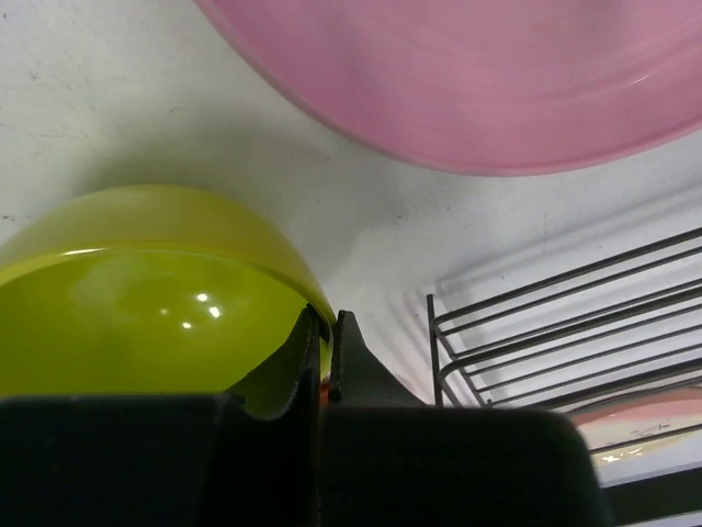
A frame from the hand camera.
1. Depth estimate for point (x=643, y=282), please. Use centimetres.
24.0 cm, roughly.
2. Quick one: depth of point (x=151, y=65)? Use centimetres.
The depth is 12.2 cm.
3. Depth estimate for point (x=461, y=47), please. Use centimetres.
I'd estimate 11.9 cm.
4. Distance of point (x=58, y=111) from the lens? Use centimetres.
12.8 cm.
